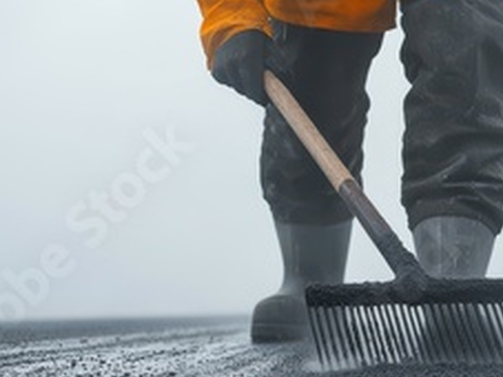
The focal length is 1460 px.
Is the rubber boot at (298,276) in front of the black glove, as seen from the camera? no
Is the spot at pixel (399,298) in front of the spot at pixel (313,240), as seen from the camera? yes
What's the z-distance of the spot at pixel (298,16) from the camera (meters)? About 3.50 meters.
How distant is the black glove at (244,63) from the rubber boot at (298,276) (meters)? My estimate is 0.70 meters.
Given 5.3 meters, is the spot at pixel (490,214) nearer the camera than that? yes
